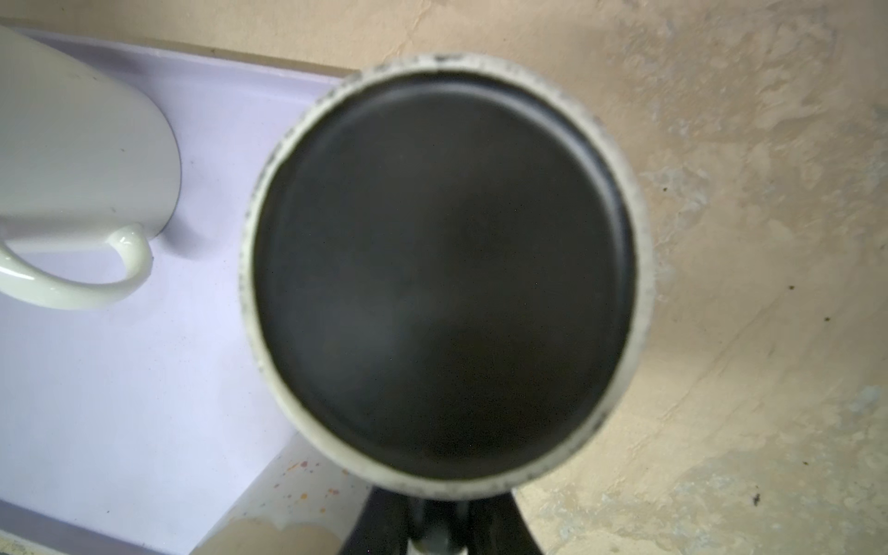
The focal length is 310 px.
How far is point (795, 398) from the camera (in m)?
0.147
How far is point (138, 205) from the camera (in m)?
0.150
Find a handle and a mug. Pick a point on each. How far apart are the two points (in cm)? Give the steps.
Handle: at (75, 299), depth ~ 12.2 cm
Mug: at (90, 168), depth ~ 12.9 cm
Offset across the image ~ 5.0 cm
Depth offset = 12.9 - 12.2 = 0.7 cm
Distance = sqrt(offset across the image**2 + depth offset**2) = sqrt(5.0**2 + 0.7**2) = 5.0 cm
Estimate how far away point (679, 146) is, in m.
0.142
